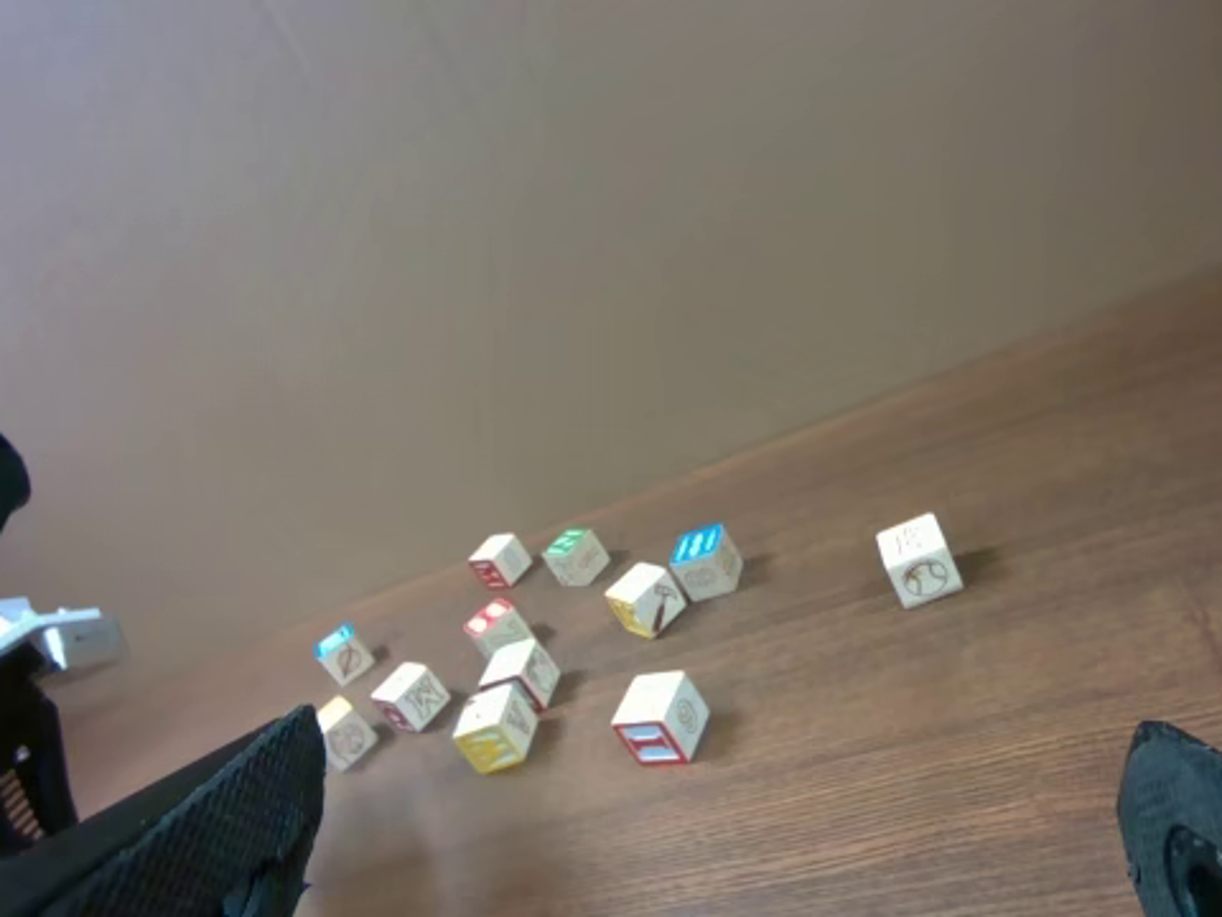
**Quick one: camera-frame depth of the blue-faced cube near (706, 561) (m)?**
0.474 metres

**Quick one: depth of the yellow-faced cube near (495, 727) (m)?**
0.423 metres

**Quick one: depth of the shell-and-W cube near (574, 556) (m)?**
0.569 metres

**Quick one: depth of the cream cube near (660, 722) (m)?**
0.365 metres

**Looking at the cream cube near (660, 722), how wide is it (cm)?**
3.9 centimetres

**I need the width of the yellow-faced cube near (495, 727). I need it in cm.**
4.1 centimetres

